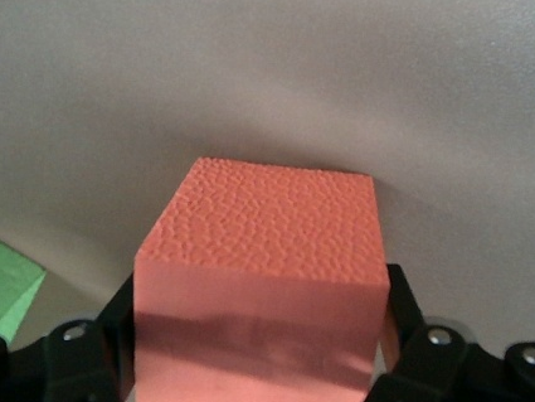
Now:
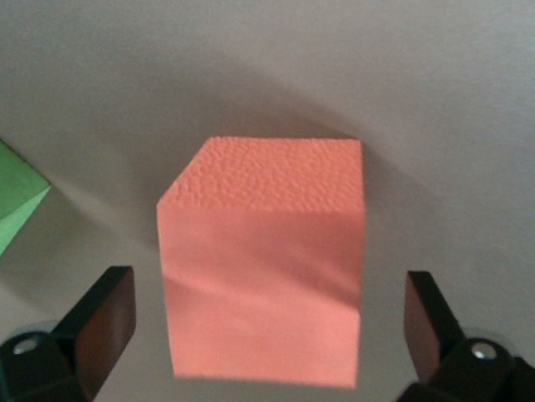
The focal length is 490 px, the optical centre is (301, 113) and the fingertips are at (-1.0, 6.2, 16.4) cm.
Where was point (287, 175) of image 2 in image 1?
[293, 222]
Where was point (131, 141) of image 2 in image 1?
[123, 210]
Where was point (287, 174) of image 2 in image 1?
[292, 220]
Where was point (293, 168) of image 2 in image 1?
[299, 211]
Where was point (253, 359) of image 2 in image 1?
out of view
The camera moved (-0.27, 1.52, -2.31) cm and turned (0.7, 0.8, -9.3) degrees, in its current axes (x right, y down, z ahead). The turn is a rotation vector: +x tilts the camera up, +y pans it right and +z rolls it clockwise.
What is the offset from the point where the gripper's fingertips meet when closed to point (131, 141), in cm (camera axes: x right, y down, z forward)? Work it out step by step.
Same point in image 1: (123, 210)
Lens distortion: small
Without the rotation = (123, 210) rotated by (-0.7, -0.8, 9.3) degrees = (101, 186)
Disparity in y = 186 − 141 = 45 px
Pixels from centre = 186 − 113 = 73 px
Depth = (focal length × move down − pixels from centre × move ahead) / disparity = (490 × 1.52 − 73 × (-2.31)) / 45 = (744.8 − (-168.63)) / 45 = 913.43 / 45 = 20.3 cm
Right of the camera = (x − centre x) × depth / focal length = (131 − 301) × 20.3 / 490 = -7.0 cm
Down from the camera = (y − centre y) × depth / focal length = (141 − 113) × 20.3 / 490 = 1.2 cm
From the fingertips = (right, down, depth) − fingertips = (-7.0, 1.2, 20.3) − (-1.0, 6.2, 16.4) = (-6.0, -5.0, 3.9) cm
Between the fingers? no
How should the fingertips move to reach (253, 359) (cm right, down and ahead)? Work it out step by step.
Same point in image 1: out of view, so can't triangulate
Estimated depth ≈ 15.0 cm
Right of the camera = (x − centre x) × depth / focal length = (253 − 301) × 15.0 / 490 = -1.5 cm
Down from the camera = (y − centre y) × depth / focal length = (359 − 113) × 15.0 / 490 = 7.5 cm
From the fingertips = (right, down, depth) − fingertips = (-1.5, 7.5, 15.0) − (-1.0, 6.2, 16.4) = (-0.5, 1.3, -1.4) cm
Between the fingers? maybe
